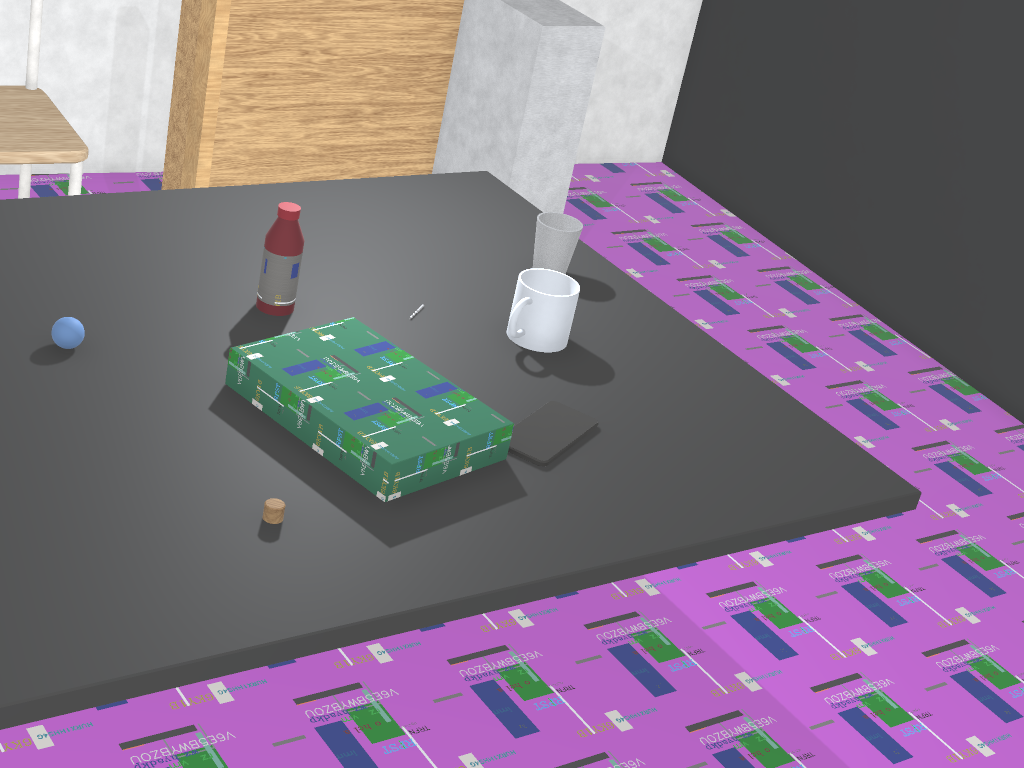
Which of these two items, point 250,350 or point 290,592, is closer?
point 290,592

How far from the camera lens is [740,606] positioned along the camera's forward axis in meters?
3.58

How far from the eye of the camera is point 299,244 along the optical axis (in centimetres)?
225.9

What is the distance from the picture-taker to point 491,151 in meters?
4.57

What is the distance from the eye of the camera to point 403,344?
7.534 feet

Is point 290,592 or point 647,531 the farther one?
point 647,531

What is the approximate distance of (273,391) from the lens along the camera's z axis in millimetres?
2040

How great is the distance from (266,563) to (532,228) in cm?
109.5

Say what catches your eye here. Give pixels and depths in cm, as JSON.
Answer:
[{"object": "ball", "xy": [68, 332], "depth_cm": 208.1}, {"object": "bottle", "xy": [281, 262], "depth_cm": 225.9}]

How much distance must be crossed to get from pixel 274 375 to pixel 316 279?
404 millimetres

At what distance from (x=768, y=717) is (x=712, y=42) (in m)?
3.00

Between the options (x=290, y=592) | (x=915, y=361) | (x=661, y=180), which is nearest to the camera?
(x=290, y=592)

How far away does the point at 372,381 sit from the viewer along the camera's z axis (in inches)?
81.79

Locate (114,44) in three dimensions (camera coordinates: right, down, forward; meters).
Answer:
(-1.114, -0.952, 4.739)

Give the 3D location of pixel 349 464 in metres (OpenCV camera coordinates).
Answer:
(-0.189, 0.094, 1.968)

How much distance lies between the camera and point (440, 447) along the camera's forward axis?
1.97 metres

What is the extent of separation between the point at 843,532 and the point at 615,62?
88.79 inches

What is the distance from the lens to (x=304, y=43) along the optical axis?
4.37m
